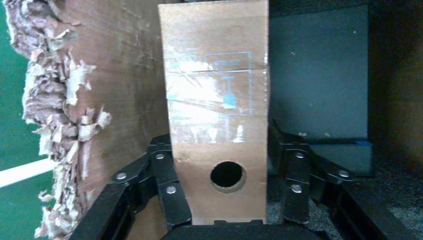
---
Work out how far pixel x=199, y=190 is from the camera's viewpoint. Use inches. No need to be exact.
5 in
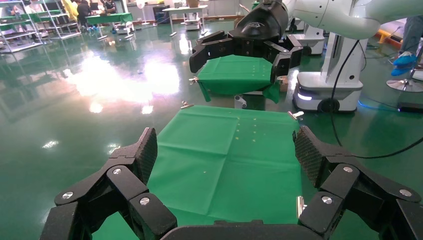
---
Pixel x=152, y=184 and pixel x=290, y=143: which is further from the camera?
pixel x=290, y=143
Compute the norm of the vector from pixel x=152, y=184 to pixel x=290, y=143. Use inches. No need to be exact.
18 in
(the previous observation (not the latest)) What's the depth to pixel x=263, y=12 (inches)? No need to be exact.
4 in
